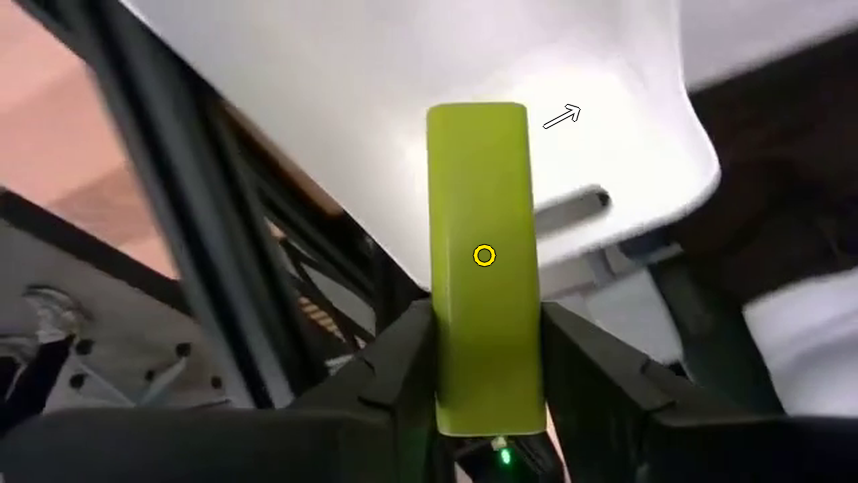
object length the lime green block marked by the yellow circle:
7.3 cm
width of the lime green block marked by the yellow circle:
2.3 cm
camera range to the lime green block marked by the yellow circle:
9.6 cm
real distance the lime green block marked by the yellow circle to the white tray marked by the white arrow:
17.1 cm
